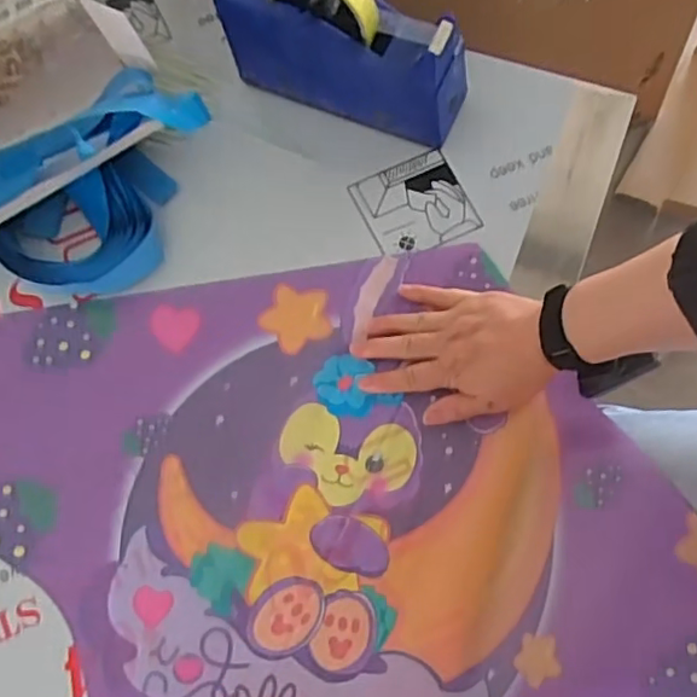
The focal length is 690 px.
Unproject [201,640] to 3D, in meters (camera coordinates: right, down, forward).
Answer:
(-0.108, 0.225, 0.525)

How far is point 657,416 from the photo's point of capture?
0.52 m

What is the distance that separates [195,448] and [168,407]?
0.141 feet

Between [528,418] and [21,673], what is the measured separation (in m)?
0.44

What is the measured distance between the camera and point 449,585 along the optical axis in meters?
0.52

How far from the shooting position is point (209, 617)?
530mm

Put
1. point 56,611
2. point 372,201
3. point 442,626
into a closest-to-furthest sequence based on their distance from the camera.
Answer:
1. point 442,626
2. point 56,611
3. point 372,201

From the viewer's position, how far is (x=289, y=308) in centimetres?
61.5

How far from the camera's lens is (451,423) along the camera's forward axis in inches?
21.83

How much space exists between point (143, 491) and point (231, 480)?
71 millimetres

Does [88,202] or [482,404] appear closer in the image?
[482,404]

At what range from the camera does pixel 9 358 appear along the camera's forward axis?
2.086 ft

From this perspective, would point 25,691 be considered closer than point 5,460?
Yes

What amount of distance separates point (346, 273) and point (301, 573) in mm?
256

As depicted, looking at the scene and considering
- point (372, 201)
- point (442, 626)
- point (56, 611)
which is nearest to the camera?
point (442, 626)

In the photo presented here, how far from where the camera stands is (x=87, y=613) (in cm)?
55.0

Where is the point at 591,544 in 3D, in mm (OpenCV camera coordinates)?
(181, 146, 477)

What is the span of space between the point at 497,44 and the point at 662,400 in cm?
50.6

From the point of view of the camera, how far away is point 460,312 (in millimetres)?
567

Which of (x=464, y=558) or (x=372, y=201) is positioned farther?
(x=372, y=201)

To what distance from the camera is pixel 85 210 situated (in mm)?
668

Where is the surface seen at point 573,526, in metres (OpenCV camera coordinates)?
(0.169, 0.134, 0.485)

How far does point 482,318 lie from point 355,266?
126 mm
